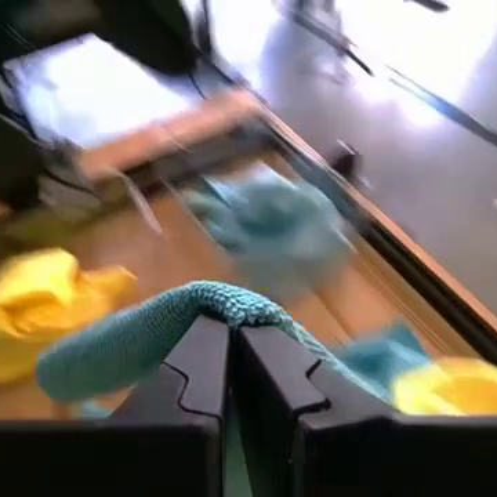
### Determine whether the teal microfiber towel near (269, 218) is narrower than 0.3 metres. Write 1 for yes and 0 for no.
1

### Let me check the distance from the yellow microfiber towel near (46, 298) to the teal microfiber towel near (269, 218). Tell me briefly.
roughly 0.262 metres

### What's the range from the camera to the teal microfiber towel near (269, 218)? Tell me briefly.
0.519 metres from the camera.

